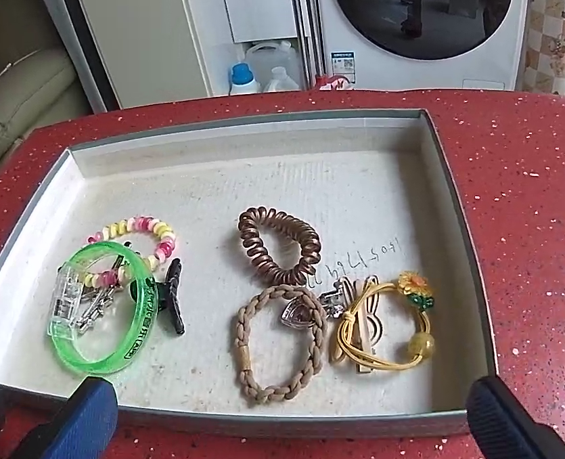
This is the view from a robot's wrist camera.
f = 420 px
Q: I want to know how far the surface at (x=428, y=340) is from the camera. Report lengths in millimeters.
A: 182
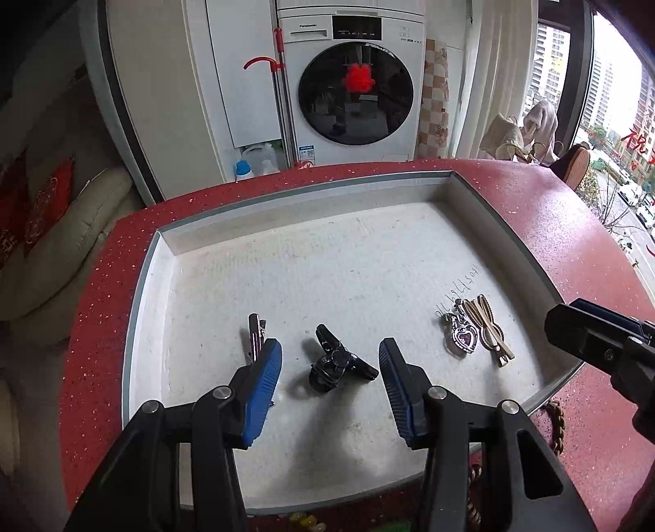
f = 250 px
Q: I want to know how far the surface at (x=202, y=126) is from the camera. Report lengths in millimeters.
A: 602
